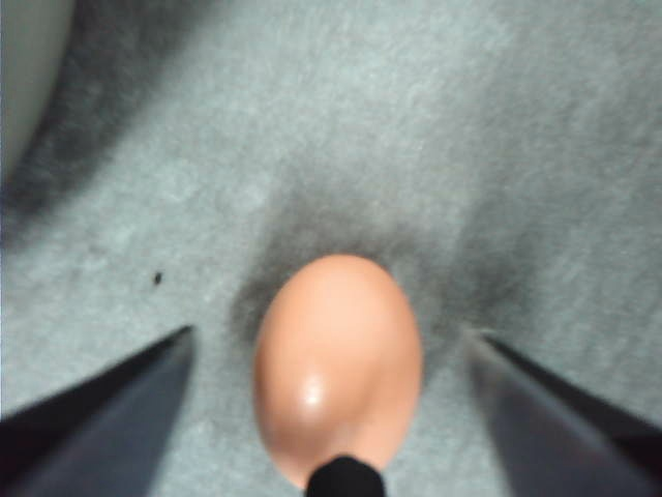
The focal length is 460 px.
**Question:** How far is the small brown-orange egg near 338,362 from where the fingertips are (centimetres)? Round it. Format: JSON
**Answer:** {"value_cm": 3}

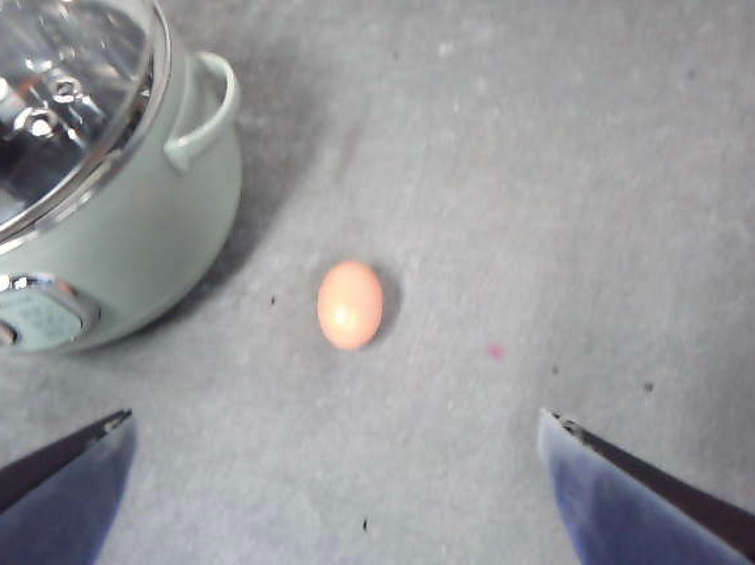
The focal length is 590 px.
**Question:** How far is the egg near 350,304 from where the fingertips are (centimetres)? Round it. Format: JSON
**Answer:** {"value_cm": 24}

